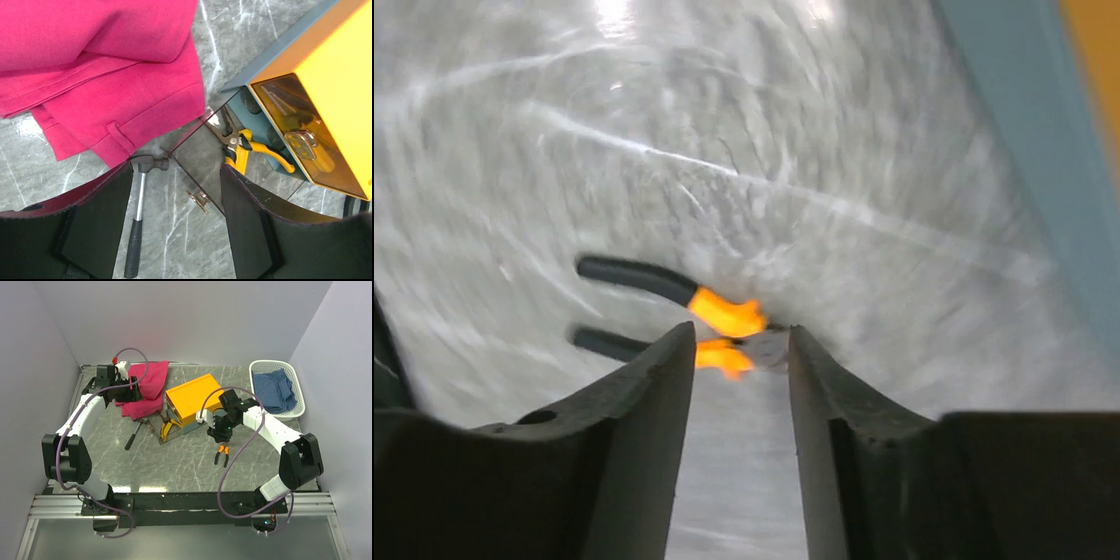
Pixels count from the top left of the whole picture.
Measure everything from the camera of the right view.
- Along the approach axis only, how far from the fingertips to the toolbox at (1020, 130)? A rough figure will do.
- That'd be 0.10 m.
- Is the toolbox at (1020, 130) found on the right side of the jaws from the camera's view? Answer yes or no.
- yes
